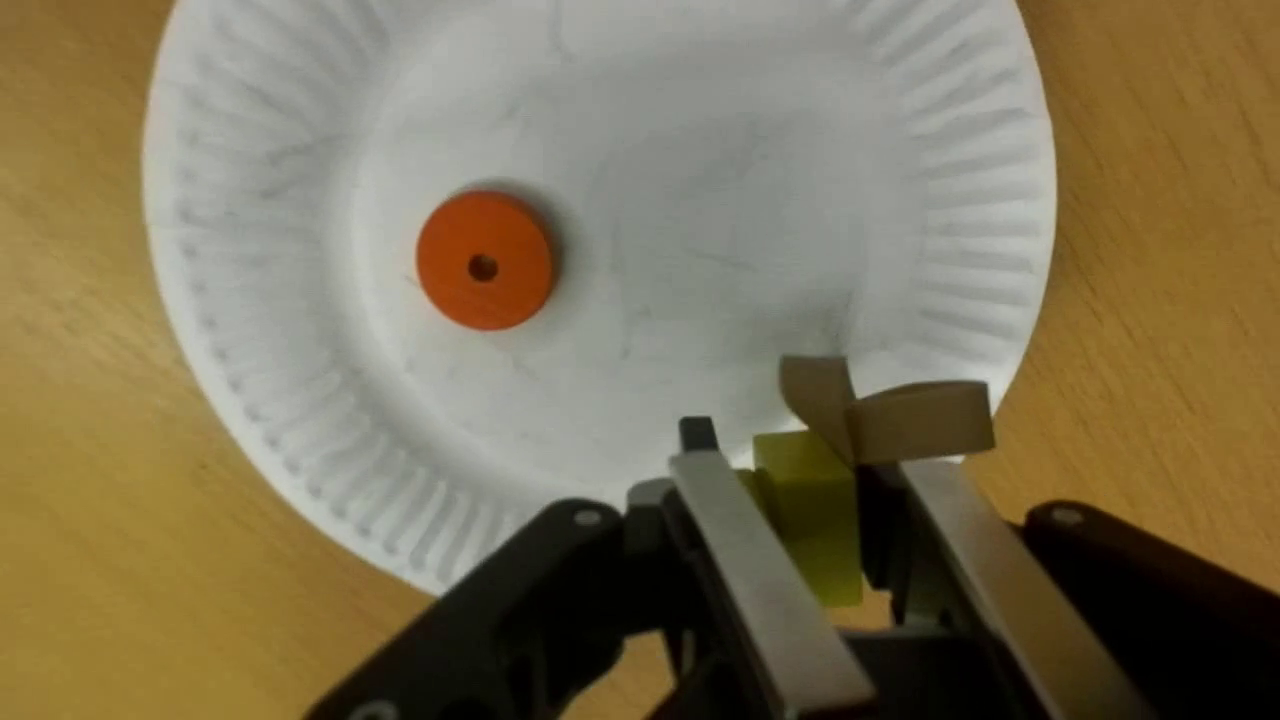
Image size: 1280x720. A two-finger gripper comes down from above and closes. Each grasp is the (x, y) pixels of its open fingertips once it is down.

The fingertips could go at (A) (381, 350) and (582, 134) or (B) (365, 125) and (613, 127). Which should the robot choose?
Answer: A

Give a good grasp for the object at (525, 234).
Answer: [[406, 178], [571, 330]]

